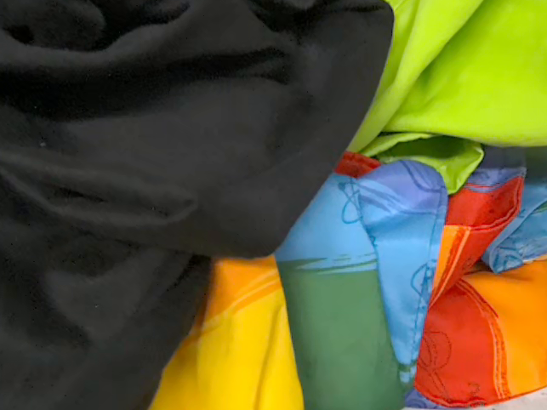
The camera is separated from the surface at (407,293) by 16 cm.
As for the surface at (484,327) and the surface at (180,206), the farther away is the surface at (484,327).
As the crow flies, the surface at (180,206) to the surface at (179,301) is 2 cm.
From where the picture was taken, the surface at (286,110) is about 15 cm away.
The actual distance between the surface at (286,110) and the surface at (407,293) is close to 6 cm.
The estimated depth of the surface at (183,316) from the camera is 14 cm.
